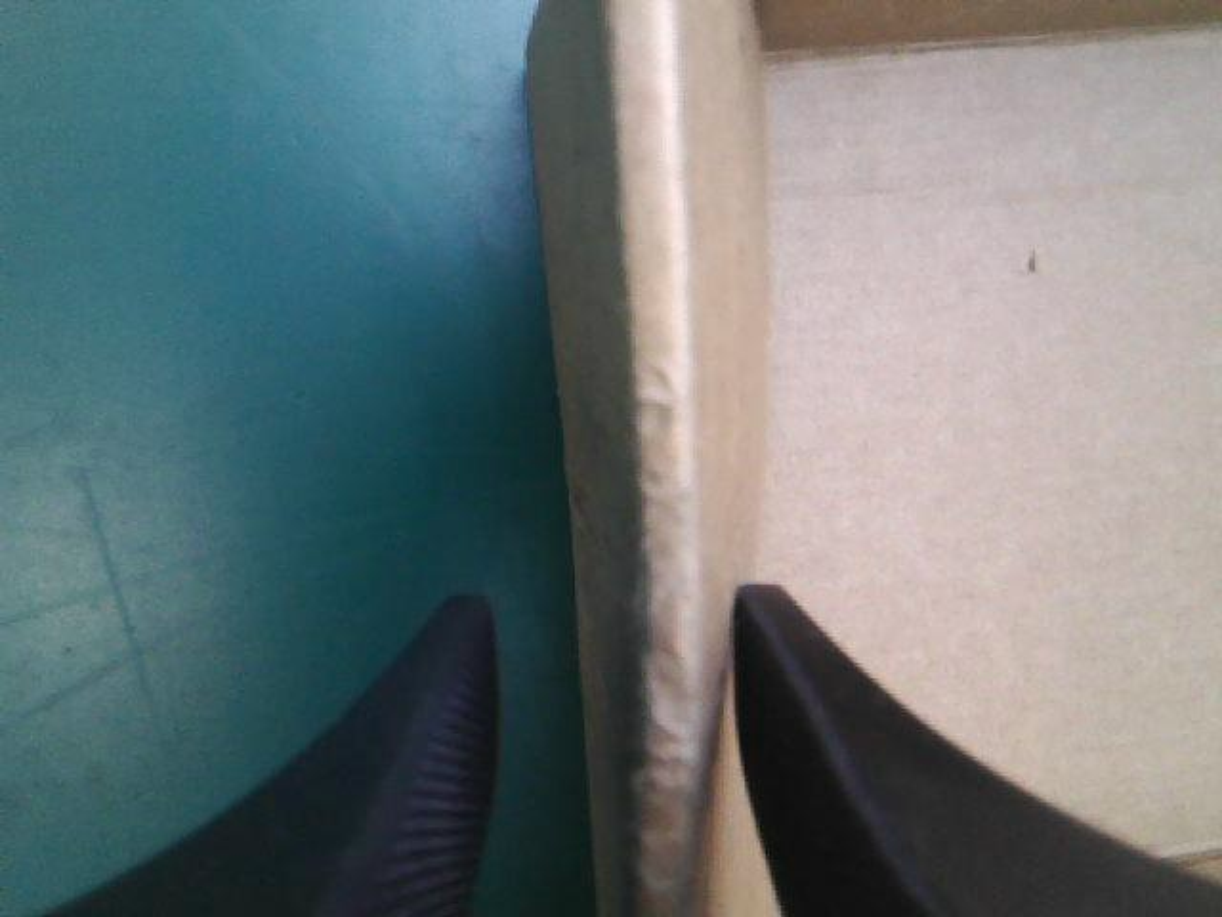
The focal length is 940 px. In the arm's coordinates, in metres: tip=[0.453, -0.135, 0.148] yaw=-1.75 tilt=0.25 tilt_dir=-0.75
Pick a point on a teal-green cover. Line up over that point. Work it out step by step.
Teal-green cover: pixel (281, 428)
Spot straight below the gripper: (616, 659)
Offset right in the picture ≈ -0.053 m
Offset up in the picture ≈ 0.021 m
Picture right, in the arm's axes = (cos(yaw), sin(yaw)) = (cos(-1.75), sin(-1.75)) = (-0.178, -0.984)
Picture up, in the arm's axes = (-sin(yaw), cos(yaw)) = (0.984, -0.178)
Move = offset right × picture right + offset up × picture up = -0.053 × (-0.178, -0.984) + 0.021 × (0.984, -0.178) = (0.030, 0.048) m
Target = tip + move = (0.453, -0.135) + (0.030, 0.048) = (0.483, -0.087) m
Length of the move = √(0.030² + 0.048²) = 0.057 m
Already lined up (within 0.02 m)? 0.057 ≥ 0.02, so no
